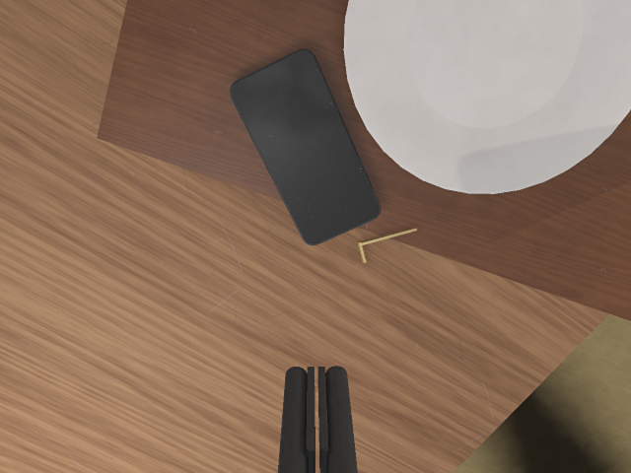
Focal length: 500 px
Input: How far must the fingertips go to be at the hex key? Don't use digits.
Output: Twenty-eight centimetres.
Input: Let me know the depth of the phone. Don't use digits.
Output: Thirty-nine centimetres.
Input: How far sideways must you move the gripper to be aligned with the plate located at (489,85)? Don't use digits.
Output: Right fourteen centimetres.
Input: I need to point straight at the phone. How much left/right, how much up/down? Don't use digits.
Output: Left one centimetre, up two centimetres.
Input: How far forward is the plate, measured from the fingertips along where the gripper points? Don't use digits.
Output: Twenty-seven centimetres.
